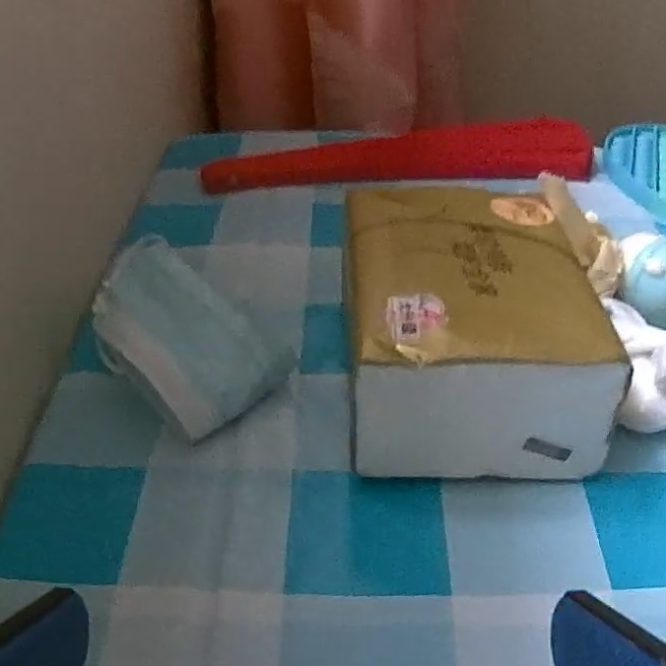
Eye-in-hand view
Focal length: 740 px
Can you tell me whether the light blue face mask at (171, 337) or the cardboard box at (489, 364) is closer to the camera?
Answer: The cardboard box sits closer.
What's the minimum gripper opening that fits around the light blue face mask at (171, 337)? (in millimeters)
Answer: It's about 55 millimeters across.
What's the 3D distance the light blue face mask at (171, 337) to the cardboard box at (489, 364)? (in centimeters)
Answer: About 12.9 centimeters, straight-line.
